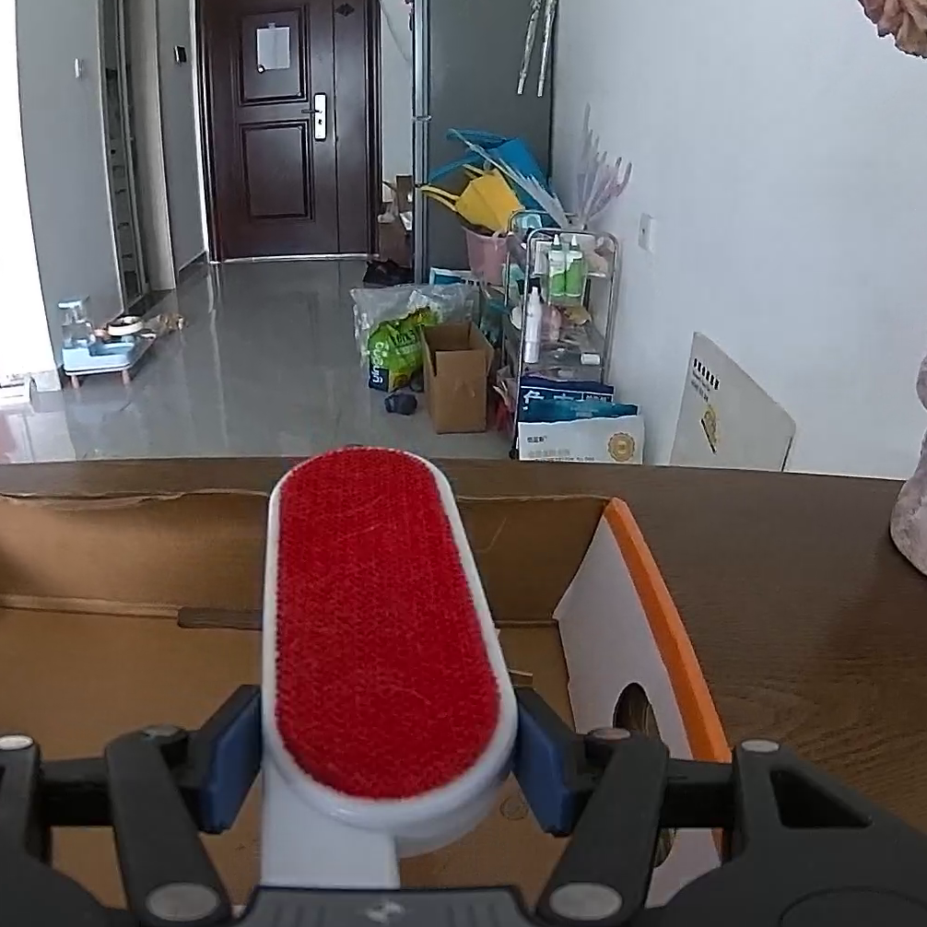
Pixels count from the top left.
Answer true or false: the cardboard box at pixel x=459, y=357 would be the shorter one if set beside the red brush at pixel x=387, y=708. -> false
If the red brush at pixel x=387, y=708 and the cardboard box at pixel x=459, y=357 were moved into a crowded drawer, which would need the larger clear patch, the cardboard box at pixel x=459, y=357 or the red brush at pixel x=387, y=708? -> the cardboard box
